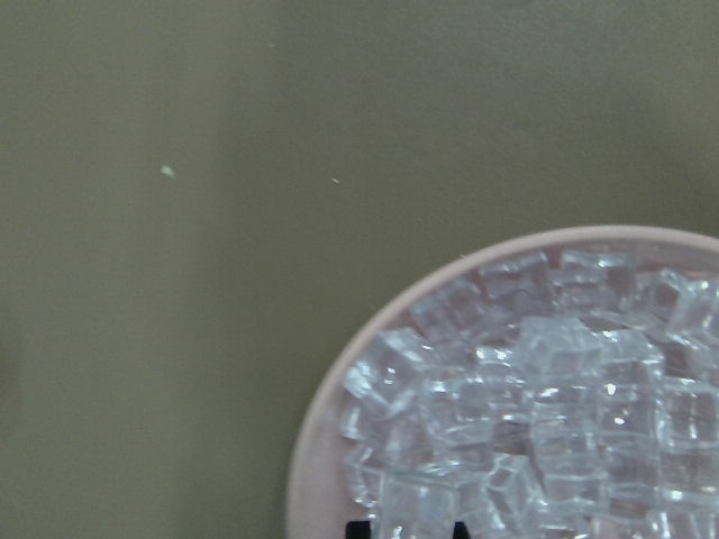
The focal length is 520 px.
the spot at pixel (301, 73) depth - 25.0cm
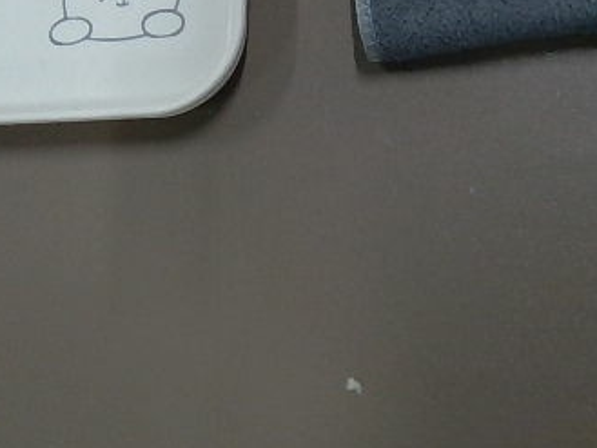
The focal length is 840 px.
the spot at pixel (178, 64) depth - 33.2cm
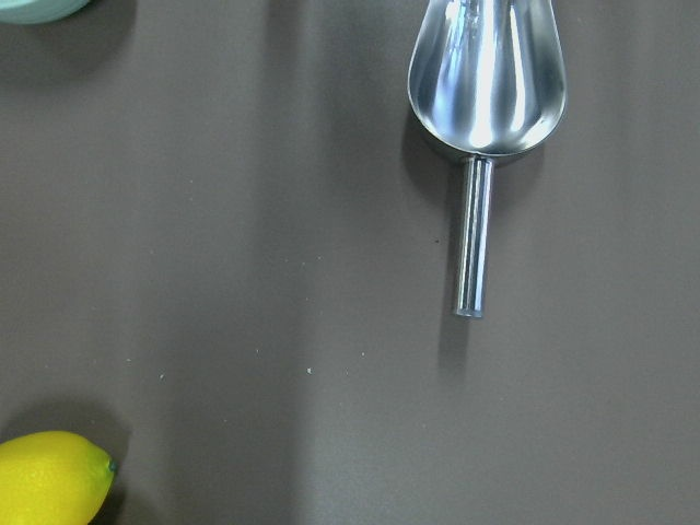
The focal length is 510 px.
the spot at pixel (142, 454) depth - 33.1cm
